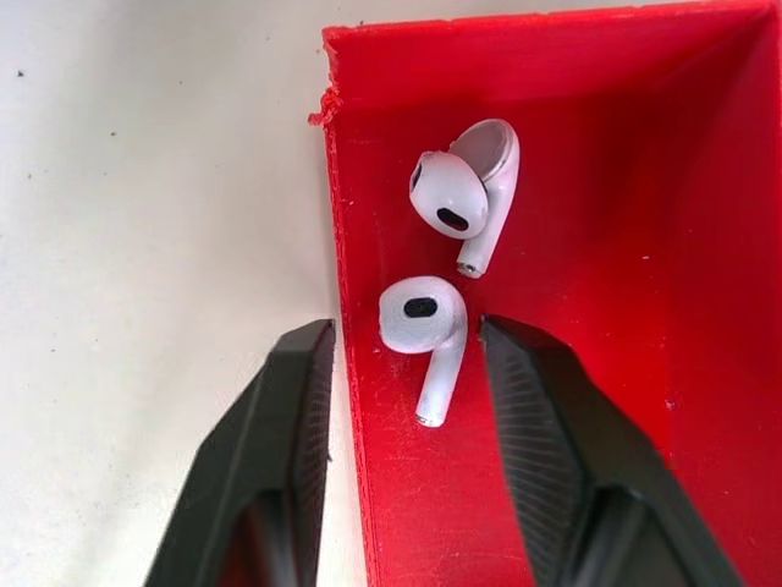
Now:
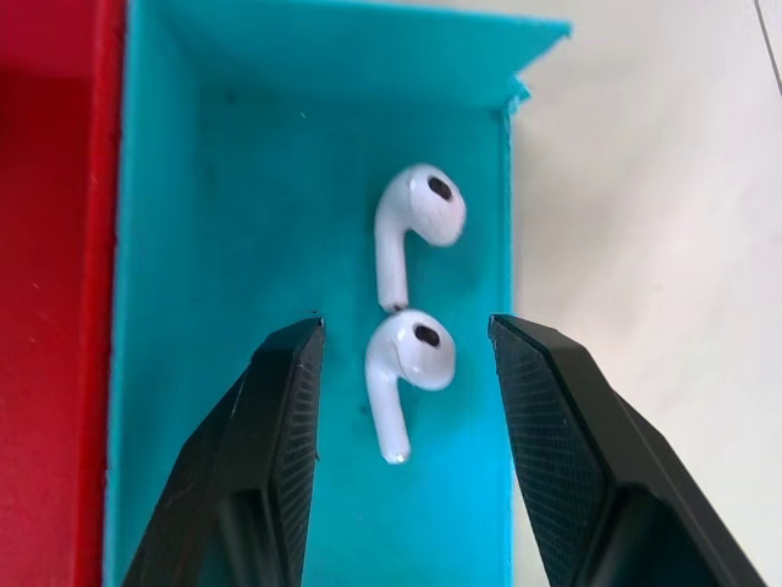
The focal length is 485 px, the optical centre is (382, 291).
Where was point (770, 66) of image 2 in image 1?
out of view
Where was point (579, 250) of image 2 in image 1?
out of view
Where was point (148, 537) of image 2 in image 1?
on the gripper
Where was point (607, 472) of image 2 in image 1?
on the gripper
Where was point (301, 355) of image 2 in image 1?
on the gripper
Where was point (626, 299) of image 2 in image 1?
out of view
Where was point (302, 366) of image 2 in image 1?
on the gripper
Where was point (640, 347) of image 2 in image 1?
out of view
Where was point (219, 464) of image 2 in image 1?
on the gripper
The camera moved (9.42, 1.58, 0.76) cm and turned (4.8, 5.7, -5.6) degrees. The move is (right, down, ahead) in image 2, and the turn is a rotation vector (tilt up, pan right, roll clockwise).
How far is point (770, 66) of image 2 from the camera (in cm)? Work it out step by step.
In image 1: out of view, so can't triangulate
Estimated depth ≈ 14.2 cm
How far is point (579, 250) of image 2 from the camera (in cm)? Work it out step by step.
In image 1: out of view, so can't triangulate
Estimated depth ≈ 13.4 cm
